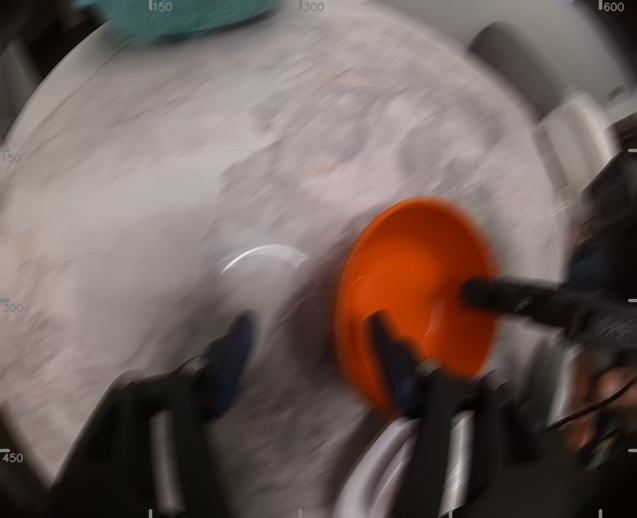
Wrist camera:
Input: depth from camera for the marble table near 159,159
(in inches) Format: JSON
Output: {"estimate_in": 4.9}
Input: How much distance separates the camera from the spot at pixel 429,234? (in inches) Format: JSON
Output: {"estimate_in": 5.2}
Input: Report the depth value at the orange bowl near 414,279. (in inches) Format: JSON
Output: {"estimate_in": 5.8}
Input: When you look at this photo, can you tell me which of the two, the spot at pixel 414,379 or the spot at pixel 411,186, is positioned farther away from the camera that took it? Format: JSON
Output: {"estimate": "spot at pixel 411,186"}
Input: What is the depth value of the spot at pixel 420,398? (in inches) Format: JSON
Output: {"estimate_in": 2.5}
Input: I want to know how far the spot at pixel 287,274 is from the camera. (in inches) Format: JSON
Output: {"estimate_in": 5.4}
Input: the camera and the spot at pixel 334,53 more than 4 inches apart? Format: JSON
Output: {"estimate": true}
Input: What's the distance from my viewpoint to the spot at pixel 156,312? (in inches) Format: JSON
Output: {"estimate_in": 4.6}
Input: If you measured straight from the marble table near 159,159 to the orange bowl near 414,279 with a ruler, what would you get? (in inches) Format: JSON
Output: {"estimate_in": 7.1}
